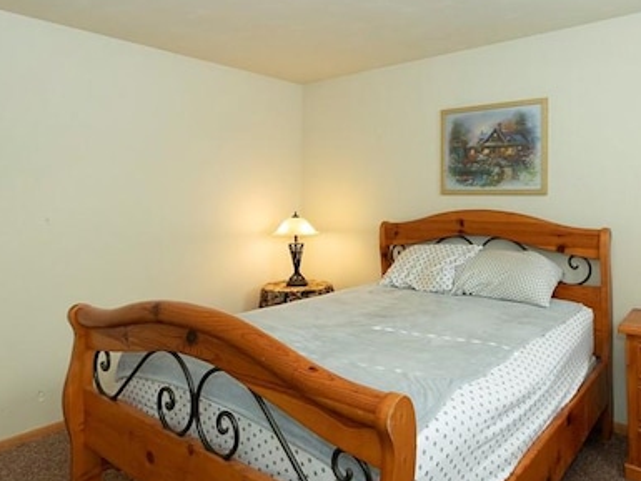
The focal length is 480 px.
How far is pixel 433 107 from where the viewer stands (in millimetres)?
3426

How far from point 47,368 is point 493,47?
343cm

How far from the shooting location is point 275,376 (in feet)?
4.31

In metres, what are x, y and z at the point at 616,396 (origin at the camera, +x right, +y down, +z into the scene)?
(1.72, 0.91, 2.68)

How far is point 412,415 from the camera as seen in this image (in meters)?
1.09

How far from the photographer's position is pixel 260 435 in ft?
4.83

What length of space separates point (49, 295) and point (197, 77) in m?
1.76

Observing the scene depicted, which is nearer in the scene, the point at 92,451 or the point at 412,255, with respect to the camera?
the point at 92,451

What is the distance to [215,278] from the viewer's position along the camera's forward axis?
12.7 feet

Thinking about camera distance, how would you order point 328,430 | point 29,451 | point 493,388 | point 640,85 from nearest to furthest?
point 328,430, point 493,388, point 640,85, point 29,451

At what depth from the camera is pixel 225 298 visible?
13.0 feet

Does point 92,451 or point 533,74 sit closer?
point 92,451

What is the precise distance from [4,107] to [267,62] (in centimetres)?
166

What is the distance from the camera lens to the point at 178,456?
5.59 feet

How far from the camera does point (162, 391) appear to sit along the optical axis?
5.97 ft

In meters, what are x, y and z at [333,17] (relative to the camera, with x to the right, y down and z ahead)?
(0.09, -1.28, 2.69)

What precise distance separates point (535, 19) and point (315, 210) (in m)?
2.40

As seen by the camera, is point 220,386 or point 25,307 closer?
point 220,386

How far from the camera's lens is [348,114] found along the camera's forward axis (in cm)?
401

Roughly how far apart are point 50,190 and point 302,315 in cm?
174

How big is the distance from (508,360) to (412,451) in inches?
33.5

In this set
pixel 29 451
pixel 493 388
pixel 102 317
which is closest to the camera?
pixel 493 388

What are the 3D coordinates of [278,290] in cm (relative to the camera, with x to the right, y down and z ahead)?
(-29, 37, 381)
